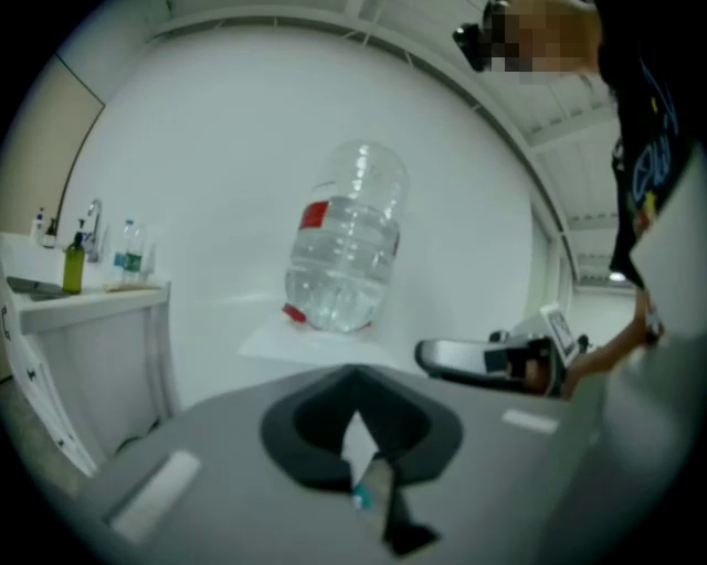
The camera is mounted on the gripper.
So how far away from us is the bottle seen at (344,237) in this picture? Measure in mm. Just the number.
305

